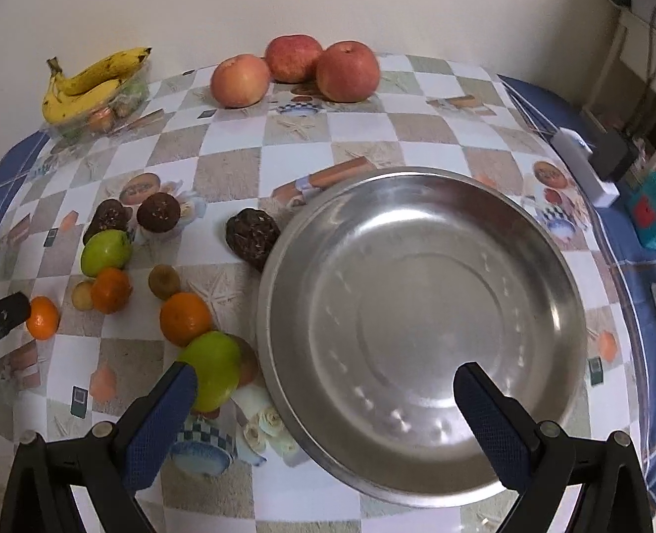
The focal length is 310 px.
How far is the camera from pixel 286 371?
0.163 metres

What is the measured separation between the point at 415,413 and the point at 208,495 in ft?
0.482

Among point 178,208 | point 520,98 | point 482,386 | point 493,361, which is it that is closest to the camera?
point 482,386

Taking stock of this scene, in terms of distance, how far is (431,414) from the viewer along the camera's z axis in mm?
173

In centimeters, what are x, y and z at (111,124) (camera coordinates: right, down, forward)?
(-31.6, -21.3, 32.6)

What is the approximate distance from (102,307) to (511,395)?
1.020 feet

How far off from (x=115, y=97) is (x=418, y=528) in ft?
1.829

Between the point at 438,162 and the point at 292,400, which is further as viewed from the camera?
the point at 438,162

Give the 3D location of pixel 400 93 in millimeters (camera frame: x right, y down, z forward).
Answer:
(96, -228, 346)

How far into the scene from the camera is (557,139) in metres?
0.300

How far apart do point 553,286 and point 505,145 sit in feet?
0.588

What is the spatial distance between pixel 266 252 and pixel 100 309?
0.463ft

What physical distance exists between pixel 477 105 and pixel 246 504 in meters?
0.496

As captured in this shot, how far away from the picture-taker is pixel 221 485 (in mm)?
148

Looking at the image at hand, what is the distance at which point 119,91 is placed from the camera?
0.967ft

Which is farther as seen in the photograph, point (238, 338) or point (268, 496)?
point (238, 338)

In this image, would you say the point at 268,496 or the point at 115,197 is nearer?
the point at 268,496

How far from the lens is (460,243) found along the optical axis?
0.231 metres

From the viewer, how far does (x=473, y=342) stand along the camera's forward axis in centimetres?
19.5

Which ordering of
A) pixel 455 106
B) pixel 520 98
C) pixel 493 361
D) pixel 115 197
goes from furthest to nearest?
pixel 520 98, pixel 455 106, pixel 115 197, pixel 493 361

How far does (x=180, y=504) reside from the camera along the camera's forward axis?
0.452 feet

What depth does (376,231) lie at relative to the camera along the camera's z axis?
0.767 ft

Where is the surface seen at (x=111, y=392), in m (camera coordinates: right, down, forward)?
(-0.164, 0.094, 0.172)
